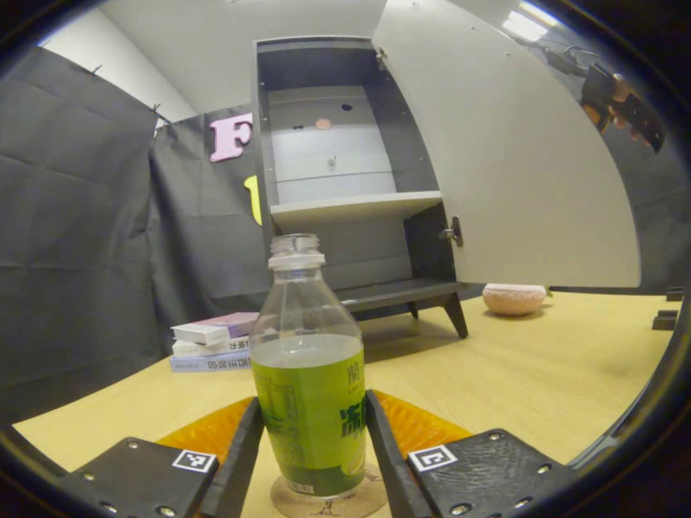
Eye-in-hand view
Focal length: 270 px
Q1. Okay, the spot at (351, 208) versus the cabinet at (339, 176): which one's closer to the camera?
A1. spot at (351, 208)

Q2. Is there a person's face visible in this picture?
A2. No, no face can be seen.

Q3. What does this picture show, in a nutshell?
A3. It shows a gripper around a green-labelled bottle on a table, in front of an open cabinet.

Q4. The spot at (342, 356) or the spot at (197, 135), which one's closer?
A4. spot at (342, 356)

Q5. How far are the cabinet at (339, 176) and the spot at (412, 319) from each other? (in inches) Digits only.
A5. 22.6

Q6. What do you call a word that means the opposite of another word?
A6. An antonym.

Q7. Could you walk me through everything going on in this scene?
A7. A gripper with black and orange fingers is around a clear plastic bottle with a green label, standing on a light wood tabletop. Behind it is a small grey and white cabinet with its door open, with a few stacked books to the left and a round pinkish object to the right. Dark cloth hangs in the background, with a pink letter F on it.

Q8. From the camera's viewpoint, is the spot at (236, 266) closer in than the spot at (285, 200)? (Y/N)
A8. N.

